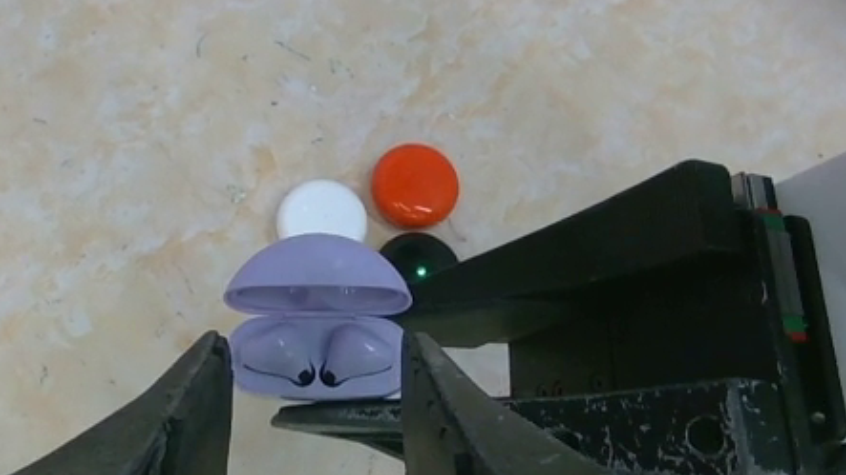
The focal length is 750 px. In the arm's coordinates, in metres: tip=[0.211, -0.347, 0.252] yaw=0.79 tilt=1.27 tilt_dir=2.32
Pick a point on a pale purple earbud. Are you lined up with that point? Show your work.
Pale purple earbud: pixel (356, 351)
Spot straight below the gripper: (294, 409)
Error right in the image ≈ 0.013 m
Error up in the image ≈ 0.010 m
Image right, in the arm's axes = (cos(yaw), sin(yaw)) = (cos(0.79), sin(0.79)) = (0.704, 0.710)
Image up, in the arm's axes = (-sin(yaw), cos(yaw)) = (-0.710, 0.704)
Move = error right × image right + error up × image up = 0.013 × (0.704, 0.710) + 0.010 × (-0.710, 0.704) = (0.002, 0.016) m
New position = tip + move = (0.211, -0.347) + (0.002, 0.016) = (0.213, -0.331) m
Length of the move = √(0.002² + 0.016²) = 0.016 m
Lined up (within 0.02 m)? 0.016 < 0.02, so yes
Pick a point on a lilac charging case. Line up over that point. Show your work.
Lilac charging case: pixel (317, 292)
Spot straight below the gripper: (294, 409)
Error right in the image ≈ 0.003 m
Error up in the image ≈ 0.024 m
Image right, in the arm's axes = (cos(yaw), sin(yaw)) = (cos(0.79), sin(0.79)) = (0.704, 0.710)
Image up, in the arm's axes = (-sin(yaw), cos(yaw)) = (-0.710, 0.704)
Move = error right × image right + error up × image up = 0.003 × (0.704, 0.710) + 0.024 × (-0.710, 0.704) = (-0.015, 0.019) m
New position = tip + move = (0.211, -0.347) + (-0.015, 0.019) = (0.196, -0.328) m
Length of the move = √((-0.015)² + 0.019²) = 0.024 m
Lined up already (within 0.02 m)? 0.024 ≥ 0.02, so no
